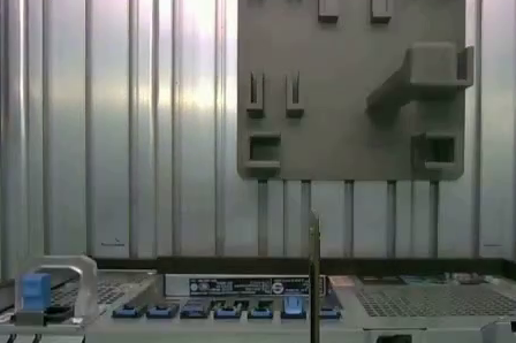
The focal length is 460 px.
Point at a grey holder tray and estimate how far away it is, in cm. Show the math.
Pixel: (355, 59)
Edge pixels: (238, 57), (472, 57)
Apparent span = 472 − 238 = 234 px
True span ≈ 20.1 cm
Distance from the camera = focal length × true span / apparent span = 460 × 20.1 / 234 = 39.5 cm
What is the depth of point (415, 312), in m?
0.286
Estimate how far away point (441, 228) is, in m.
0.424
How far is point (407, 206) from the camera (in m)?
0.423
